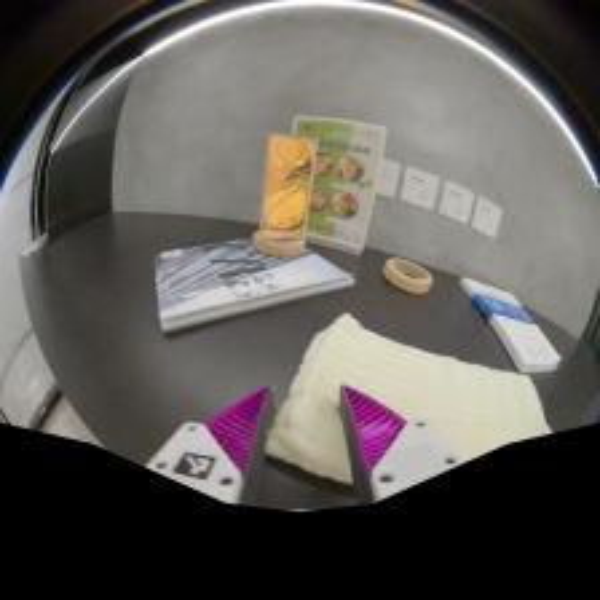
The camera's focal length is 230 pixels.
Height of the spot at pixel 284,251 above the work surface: 2.0 centimeters
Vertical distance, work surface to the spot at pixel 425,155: 27.9 centimeters
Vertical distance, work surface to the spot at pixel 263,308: 0.0 centimeters
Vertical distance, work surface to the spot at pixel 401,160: 24.6 centimeters
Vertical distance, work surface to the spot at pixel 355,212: 9.5 centimeters
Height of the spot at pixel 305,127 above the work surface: 27.8 centimeters
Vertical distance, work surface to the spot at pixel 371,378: 0.0 centimeters
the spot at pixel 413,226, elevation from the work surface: 9.2 centimeters
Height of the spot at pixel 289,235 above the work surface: 4.9 centimeters
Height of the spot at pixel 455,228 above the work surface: 12.5 centimeters
